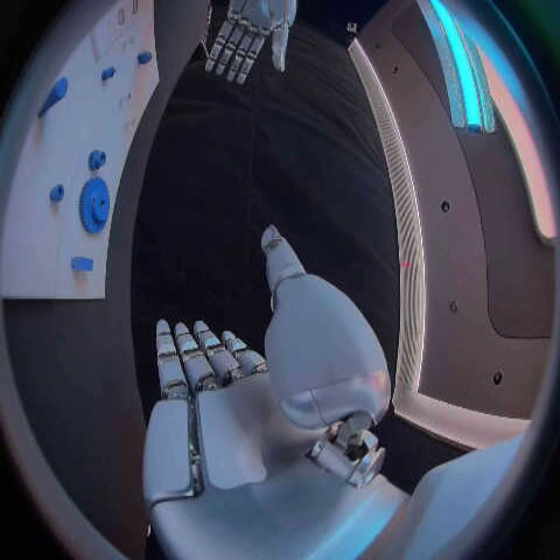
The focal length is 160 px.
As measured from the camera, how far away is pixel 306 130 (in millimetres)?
822

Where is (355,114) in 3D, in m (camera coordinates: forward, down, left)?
(1.030, -1.221, -0.735)

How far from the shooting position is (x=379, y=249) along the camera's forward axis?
0.918 m

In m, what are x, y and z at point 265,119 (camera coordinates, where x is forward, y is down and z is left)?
(0.735, -0.751, 0.058)

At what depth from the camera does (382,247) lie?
0.928 metres

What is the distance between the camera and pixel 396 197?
3.411 ft

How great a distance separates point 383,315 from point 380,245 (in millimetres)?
379

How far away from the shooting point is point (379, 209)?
96.7cm

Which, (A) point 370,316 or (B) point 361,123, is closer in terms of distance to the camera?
(A) point 370,316

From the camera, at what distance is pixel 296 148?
2.568ft

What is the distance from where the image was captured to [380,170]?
1037 mm

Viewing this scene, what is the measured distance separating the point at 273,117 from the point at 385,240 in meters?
0.995

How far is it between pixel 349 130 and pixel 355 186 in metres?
0.475

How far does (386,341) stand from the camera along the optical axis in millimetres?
873

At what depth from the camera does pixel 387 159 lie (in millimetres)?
1072

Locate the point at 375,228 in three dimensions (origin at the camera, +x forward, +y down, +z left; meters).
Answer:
(0.923, -0.285, -0.678)

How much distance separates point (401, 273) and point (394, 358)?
20.38 inches

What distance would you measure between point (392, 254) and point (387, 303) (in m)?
0.304

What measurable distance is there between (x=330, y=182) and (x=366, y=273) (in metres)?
0.484
